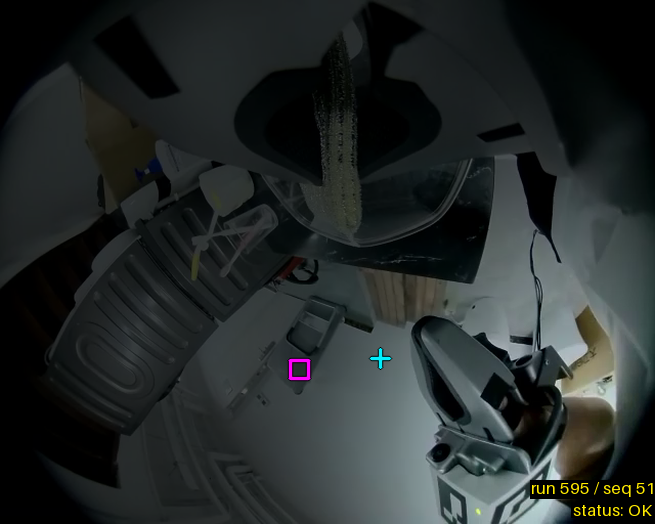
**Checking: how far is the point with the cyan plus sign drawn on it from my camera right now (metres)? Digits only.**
1.46

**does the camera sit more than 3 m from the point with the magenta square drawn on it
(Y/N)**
N

